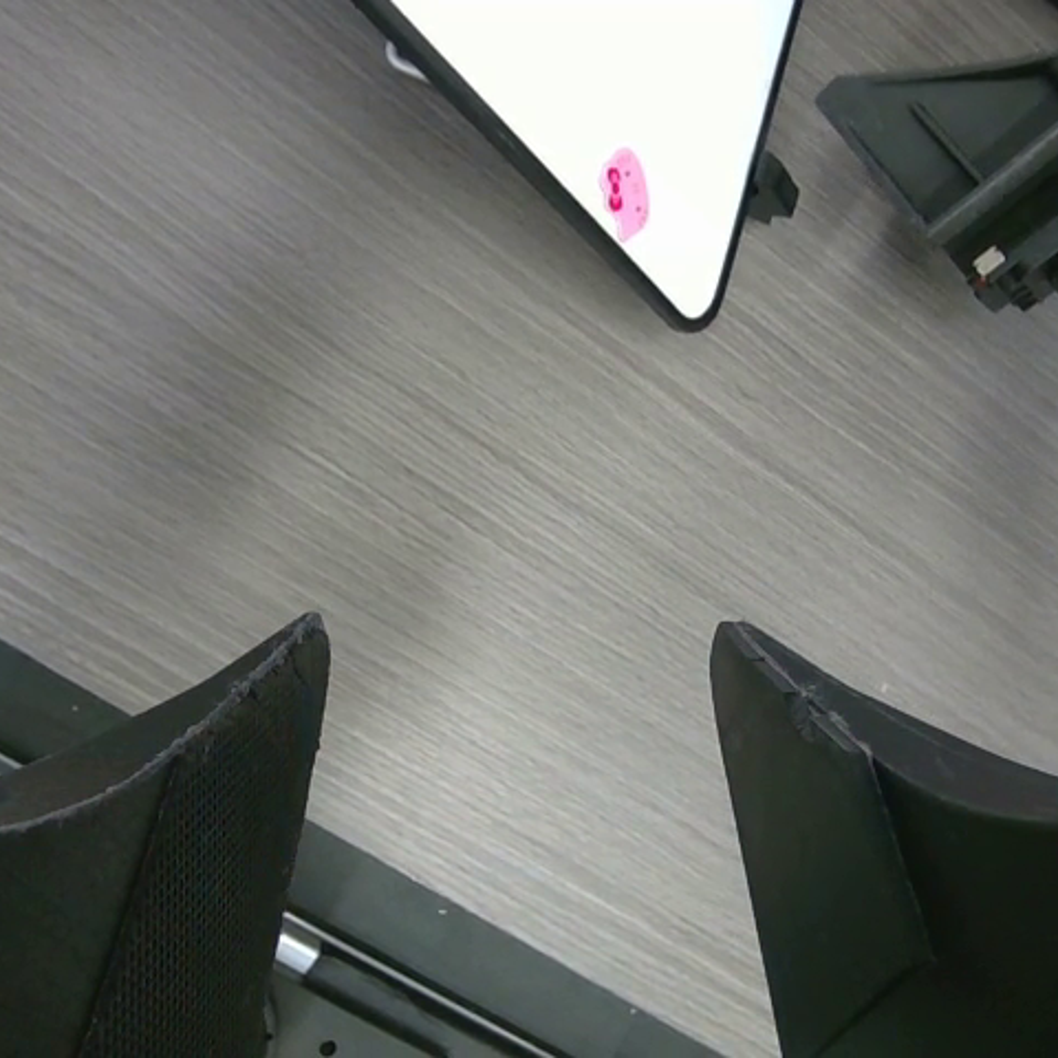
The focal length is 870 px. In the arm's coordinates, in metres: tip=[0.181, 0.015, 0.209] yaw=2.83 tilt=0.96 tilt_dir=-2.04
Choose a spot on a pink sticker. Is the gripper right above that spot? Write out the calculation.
Pink sticker: at (620, 181)
Going straight down, the gripper lands at: (417, 610)
Gap right in the image ≈ 0.056 m
Gap up in the image ≈ 0.140 m
Image right, in the arm's axes = (cos(yaw), sin(yaw)) = (cos(2.83), sin(2.83)) = (-0.952, 0.307)
Image up, in the arm's axes = (-sin(yaw), cos(yaw)) = (-0.307, -0.952)
Move = gap right × image right + gap up × image up = 0.056 × (-0.952, 0.307) + 0.140 × (-0.307, -0.952) = (-0.096, -0.116) m
Target = tip + move = (0.181, 0.015) + (-0.096, -0.116) = (0.085, -0.101) m
Distance to move = √((-0.096)² + (-0.116)²) = 0.151 m
Lined up (within 0.02 m)? 0.151 ≥ 0.02, so no
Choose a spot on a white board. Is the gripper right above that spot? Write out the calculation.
White board: at (664, 82)
Going straight down, the gripper lands at: (417, 610)
Gap right in the image ≈ 0.073 m
Gap up in the image ≈ 0.179 m
Image right, in the arm's axes = (cos(yaw), sin(yaw)) = (cos(2.83), sin(2.83)) = (-0.952, 0.307)
Image up, in the arm's axes = (-sin(yaw), cos(yaw)) = (-0.307, -0.952)
Move = gap right × image right + gap up × image up = 0.073 × (-0.952, 0.307) + 0.179 × (-0.307, -0.952) = (-0.124, -0.148) m
Target = tip + move = (0.181, 0.015) + (-0.124, -0.148) = (0.057, -0.133) m
Distance to move = √((-0.124)² + (-0.148)²) = 0.193 m
Lined up (within 0.02 m)? 0.193 ≥ 0.02, so no
